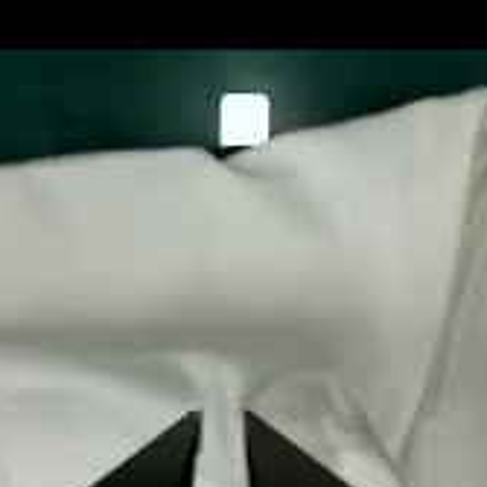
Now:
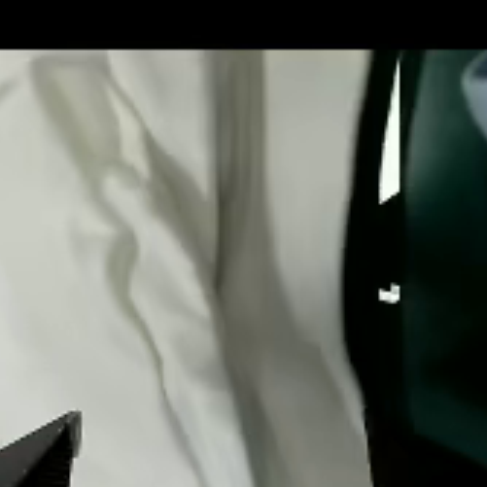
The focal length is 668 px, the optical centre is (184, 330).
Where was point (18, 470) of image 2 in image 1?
on the gripper
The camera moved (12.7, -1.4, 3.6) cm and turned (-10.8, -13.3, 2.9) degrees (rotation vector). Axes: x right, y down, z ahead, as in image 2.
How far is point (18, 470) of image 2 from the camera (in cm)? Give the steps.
Same point in image 1: it moves with the camera, so can't triangulate
Estimated depth: about 13.2 cm
